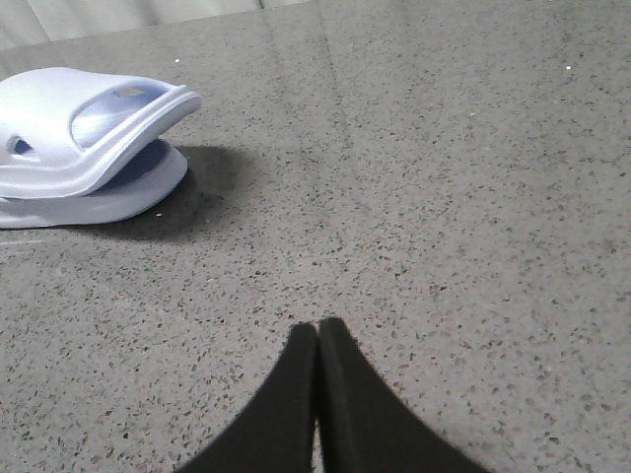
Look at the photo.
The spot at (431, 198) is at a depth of 26.8 cm.
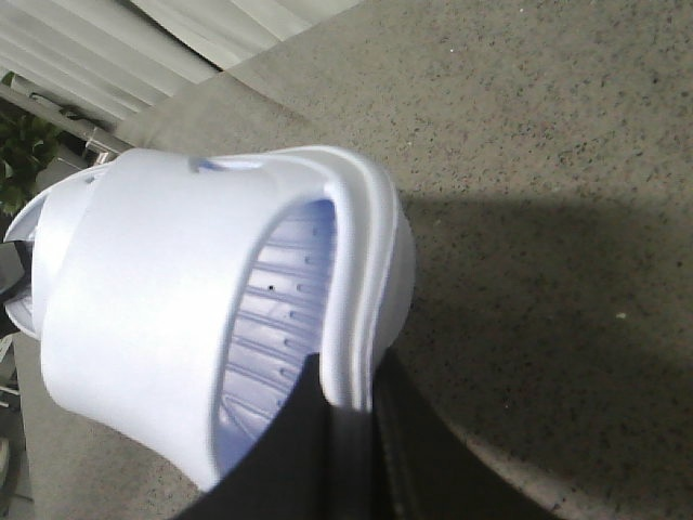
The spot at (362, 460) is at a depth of 8.7 cm.
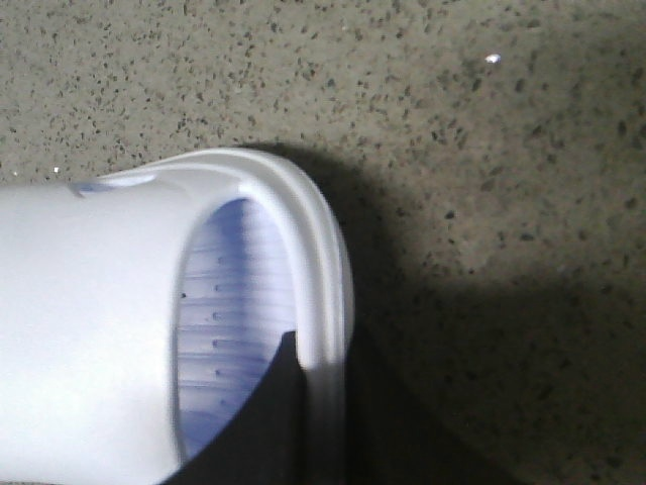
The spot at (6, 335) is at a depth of 13.8 cm.
